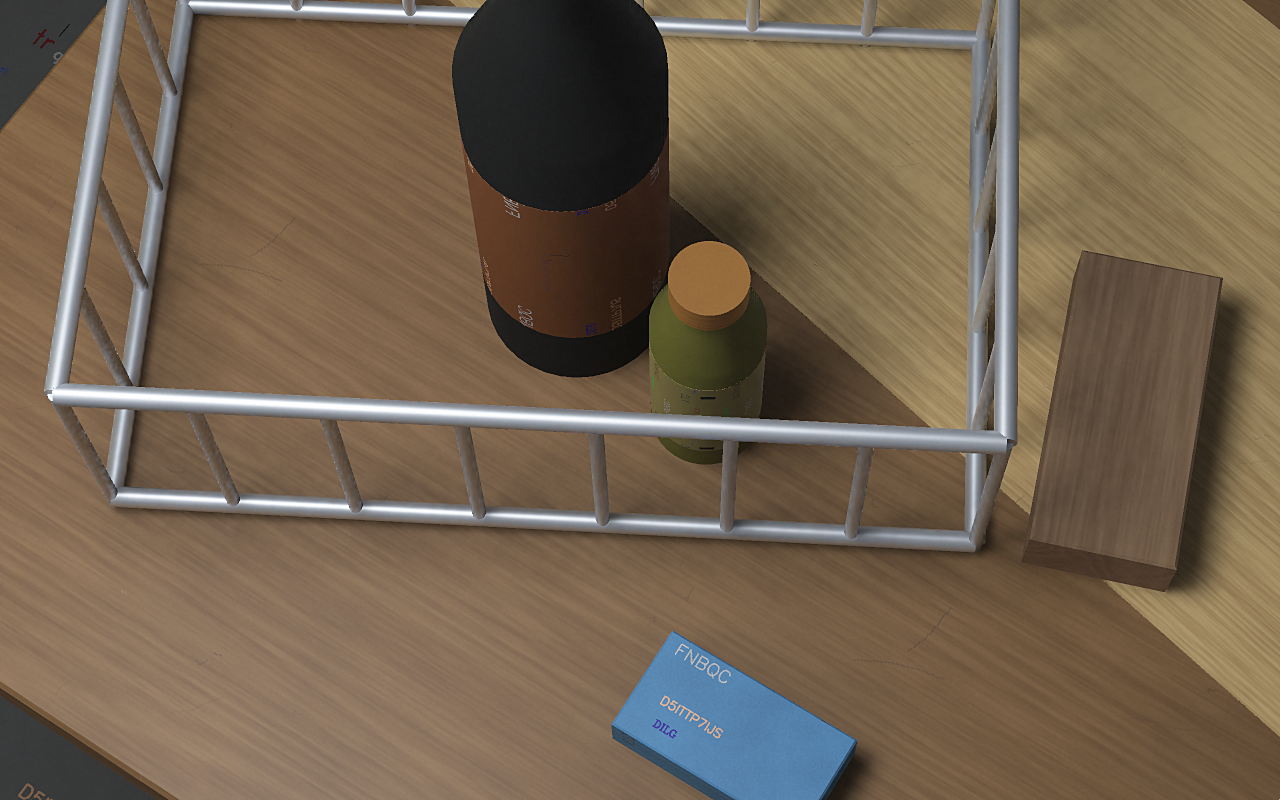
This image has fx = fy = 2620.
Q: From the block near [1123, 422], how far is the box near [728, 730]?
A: The distance separating the block near [1123, 422] and the box near [728, 730] is roughly 19.9 centimeters.
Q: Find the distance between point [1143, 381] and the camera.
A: Point [1143, 381] is at a depth of 103.9 centimeters.
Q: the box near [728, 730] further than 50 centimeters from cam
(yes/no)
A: yes
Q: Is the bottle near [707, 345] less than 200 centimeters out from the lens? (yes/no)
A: yes
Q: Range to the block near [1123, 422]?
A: The image puts the block near [1123, 422] at a depth of 103.3 centimeters.
